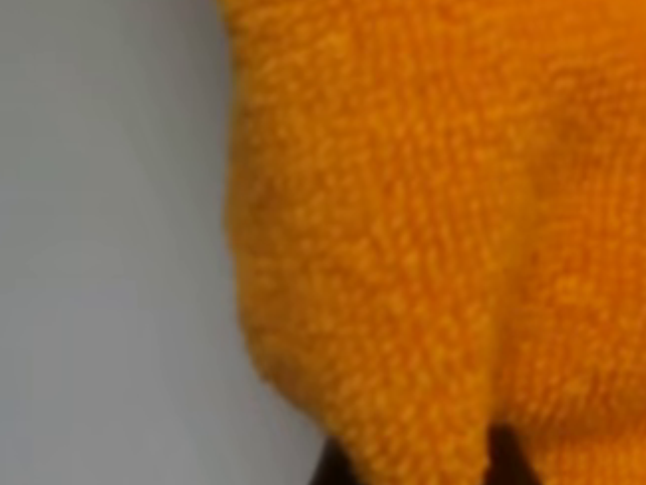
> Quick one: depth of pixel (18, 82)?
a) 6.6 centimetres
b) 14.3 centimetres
b) 14.3 centimetres
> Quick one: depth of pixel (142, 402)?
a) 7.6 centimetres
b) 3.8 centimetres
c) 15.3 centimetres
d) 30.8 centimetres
c) 15.3 centimetres
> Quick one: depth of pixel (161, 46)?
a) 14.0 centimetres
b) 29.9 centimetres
a) 14.0 centimetres
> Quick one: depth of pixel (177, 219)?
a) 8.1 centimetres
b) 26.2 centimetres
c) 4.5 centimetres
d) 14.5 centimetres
d) 14.5 centimetres
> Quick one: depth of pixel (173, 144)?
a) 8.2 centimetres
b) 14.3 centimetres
b) 14.3 centimetres
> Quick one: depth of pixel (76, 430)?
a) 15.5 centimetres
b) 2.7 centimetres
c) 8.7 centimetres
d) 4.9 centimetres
a) 15.5 centimetres
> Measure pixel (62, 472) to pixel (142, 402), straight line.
1.4 centimetres
